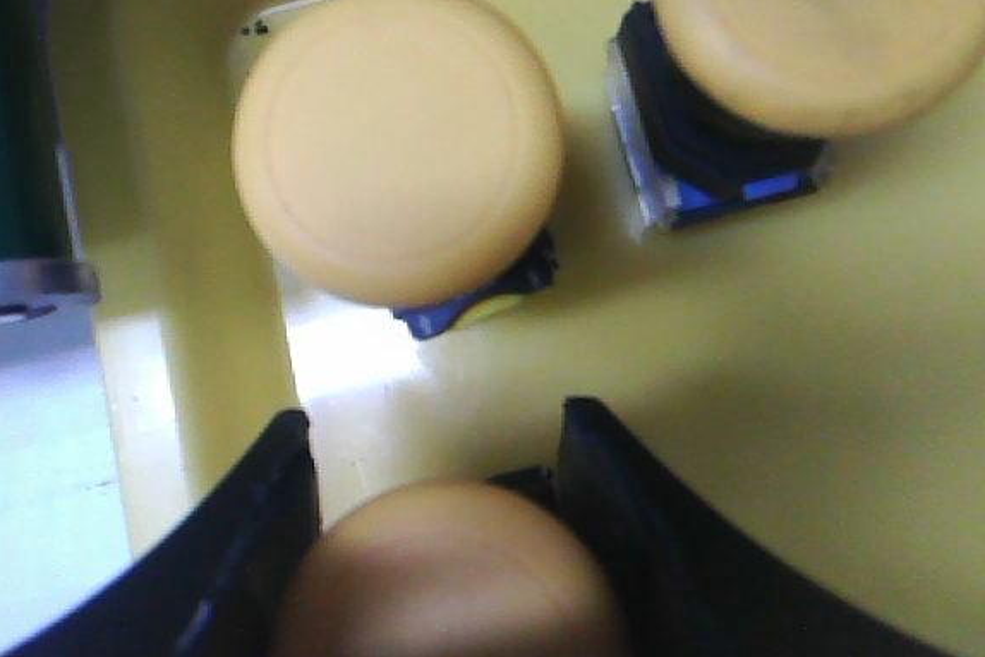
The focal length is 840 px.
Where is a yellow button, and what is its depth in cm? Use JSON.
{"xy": [398, 132], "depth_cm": 9.7}
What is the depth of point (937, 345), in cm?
16.1
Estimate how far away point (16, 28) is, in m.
0.123
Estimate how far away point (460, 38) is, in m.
0.098
